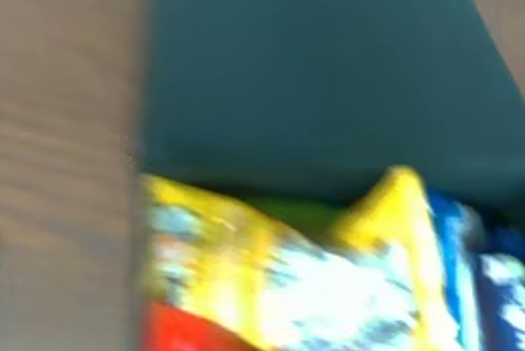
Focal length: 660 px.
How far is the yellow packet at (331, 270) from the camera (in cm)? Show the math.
Physical size: about 13.8 cm
Edges: (147, 276), (440, 267)
Size in the image = sqrt((440 - 147)^2 + (276 - 267)^2) = 293 px
Depth = focal length * physical size / size in the image = 660 * 13.8 / 293 = 31.1 cm
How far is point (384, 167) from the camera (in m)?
0.309
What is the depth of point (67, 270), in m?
0.342
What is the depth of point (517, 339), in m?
0.304
